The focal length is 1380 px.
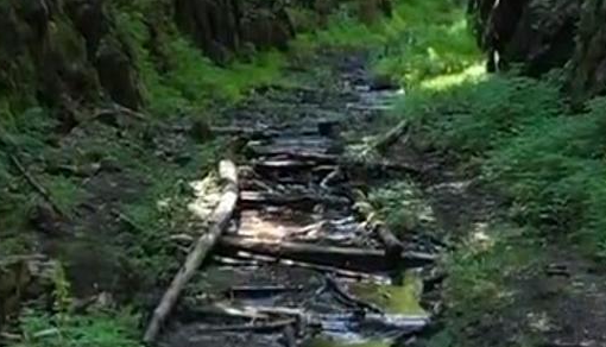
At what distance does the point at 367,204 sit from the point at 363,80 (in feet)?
50.6

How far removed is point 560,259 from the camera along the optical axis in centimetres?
1249

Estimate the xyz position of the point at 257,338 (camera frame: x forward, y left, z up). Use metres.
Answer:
(10.86, 0.36, -1.29)

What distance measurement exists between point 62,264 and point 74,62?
8136 mm

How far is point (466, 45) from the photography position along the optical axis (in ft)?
102

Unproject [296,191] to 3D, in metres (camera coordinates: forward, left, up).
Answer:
(16.47, 0.08, -0.22)

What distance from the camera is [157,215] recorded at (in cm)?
1390

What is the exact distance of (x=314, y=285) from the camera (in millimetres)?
12561

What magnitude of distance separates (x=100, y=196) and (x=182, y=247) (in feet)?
6.62

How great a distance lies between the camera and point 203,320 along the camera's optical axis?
1120cm

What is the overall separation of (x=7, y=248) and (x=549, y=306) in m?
4.41

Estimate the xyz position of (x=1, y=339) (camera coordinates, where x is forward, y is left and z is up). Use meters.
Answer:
(8.44, 1.84, -1.01)

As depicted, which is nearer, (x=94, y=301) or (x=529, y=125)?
(x=94, y=301)

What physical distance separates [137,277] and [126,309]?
1.33 meters

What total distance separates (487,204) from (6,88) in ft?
18.8

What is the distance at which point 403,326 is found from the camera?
11.3m

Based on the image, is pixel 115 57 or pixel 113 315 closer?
pixel 113 315

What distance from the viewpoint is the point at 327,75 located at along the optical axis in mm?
30740

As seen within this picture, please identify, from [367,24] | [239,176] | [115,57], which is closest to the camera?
[239,176]

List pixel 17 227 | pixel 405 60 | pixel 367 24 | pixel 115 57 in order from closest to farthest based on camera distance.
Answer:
pixel 17 227 → pixel 115 57 → pixel 405 60 → pixel 367 24

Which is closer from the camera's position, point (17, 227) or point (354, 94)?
point (17, 227)

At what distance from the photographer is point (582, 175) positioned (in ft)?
47.5

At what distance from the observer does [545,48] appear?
22.2 meters
